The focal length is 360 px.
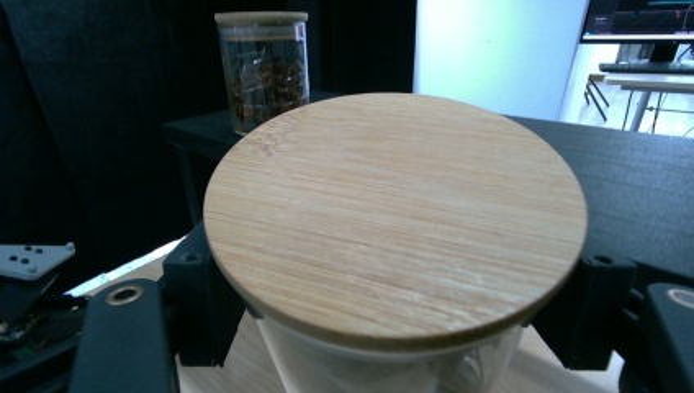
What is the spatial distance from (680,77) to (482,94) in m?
0.701

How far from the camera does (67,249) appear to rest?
0.960 feet

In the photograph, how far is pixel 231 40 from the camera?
0.249 meters

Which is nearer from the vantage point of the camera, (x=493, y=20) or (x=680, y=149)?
(x=680, y=149)

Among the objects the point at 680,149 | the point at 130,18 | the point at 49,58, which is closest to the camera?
the point at 680,149

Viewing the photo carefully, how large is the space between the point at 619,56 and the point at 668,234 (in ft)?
6.265

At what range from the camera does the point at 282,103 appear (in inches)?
10.49

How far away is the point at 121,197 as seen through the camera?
44.93 inches

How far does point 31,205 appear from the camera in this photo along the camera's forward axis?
960mm

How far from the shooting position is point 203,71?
48.39 inches

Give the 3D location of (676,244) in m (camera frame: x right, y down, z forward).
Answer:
(0.125, 0.019, 0.134)

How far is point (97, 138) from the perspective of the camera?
104.1 cm

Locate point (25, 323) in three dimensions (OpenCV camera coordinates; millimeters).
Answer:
(-247, 98, 273)

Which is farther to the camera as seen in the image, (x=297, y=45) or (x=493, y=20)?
(x=493, y=20)

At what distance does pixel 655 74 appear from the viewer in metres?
1.273

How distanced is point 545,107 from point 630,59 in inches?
16.08

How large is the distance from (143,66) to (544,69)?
154.7 cm
